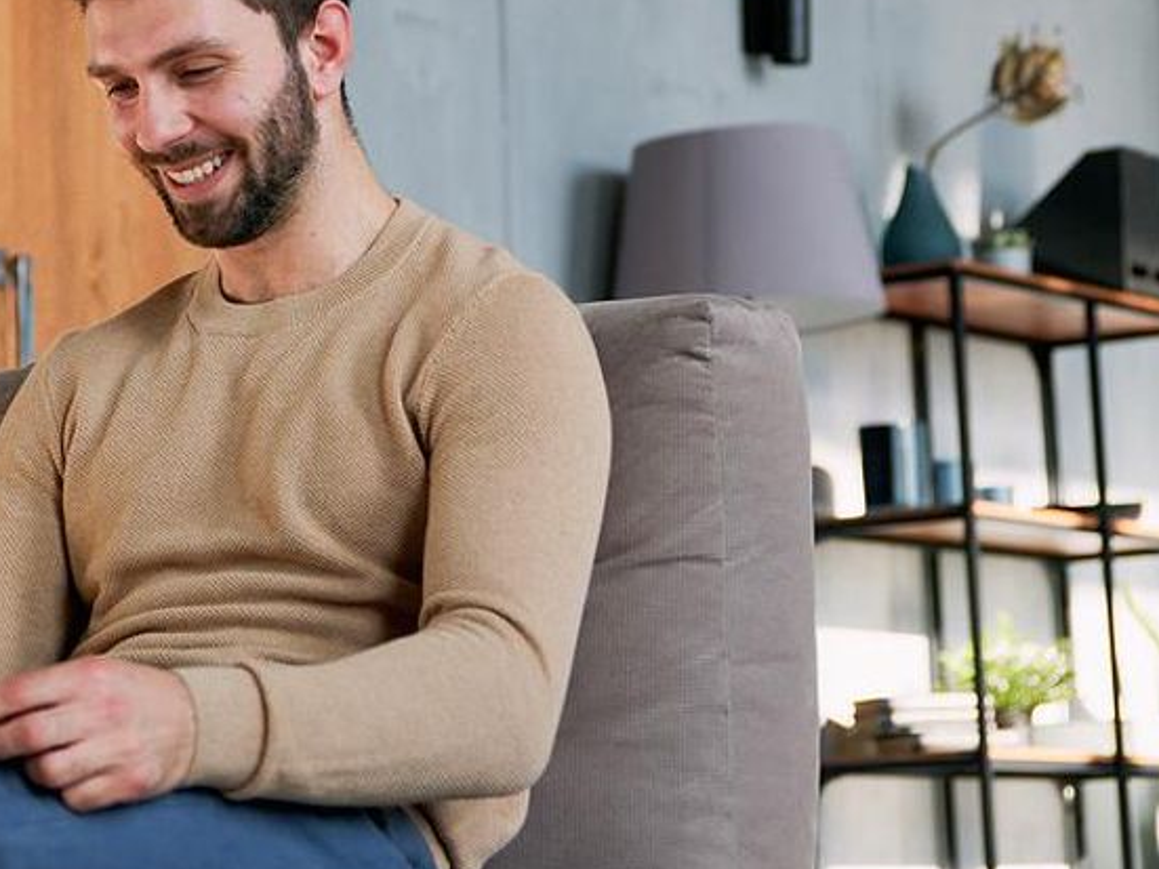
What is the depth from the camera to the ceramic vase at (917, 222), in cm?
522.3
